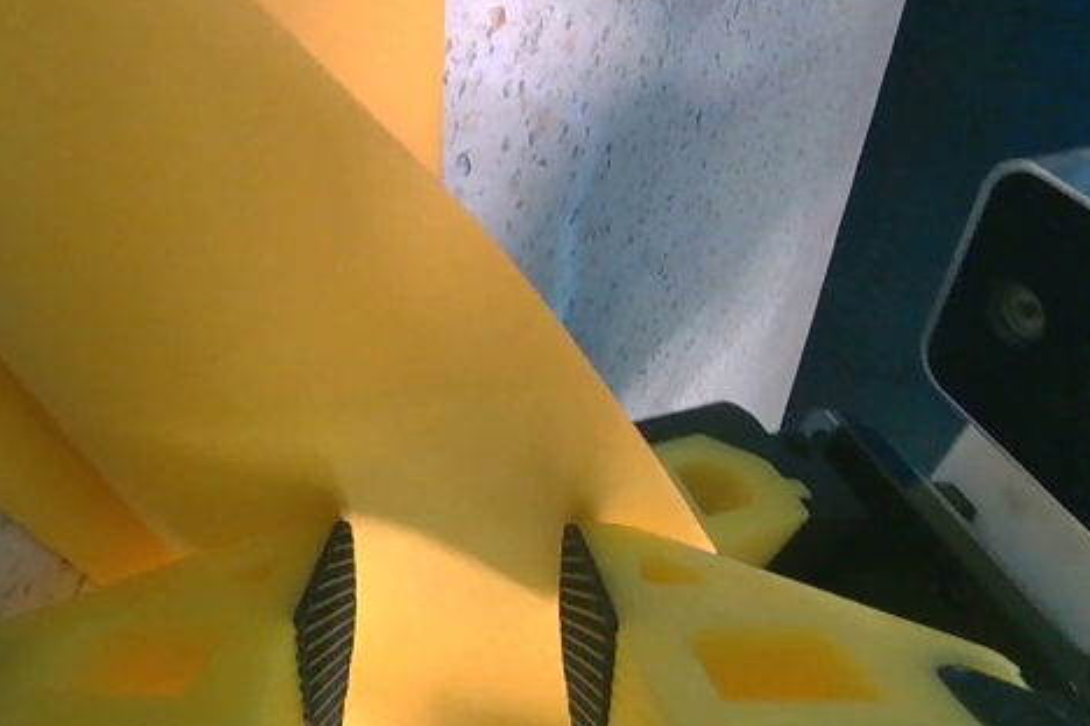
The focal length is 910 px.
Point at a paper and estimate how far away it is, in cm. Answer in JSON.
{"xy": [241, 294], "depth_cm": 7.2}
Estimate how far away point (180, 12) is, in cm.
6.1
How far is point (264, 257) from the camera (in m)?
0.071
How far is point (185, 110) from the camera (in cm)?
6.4
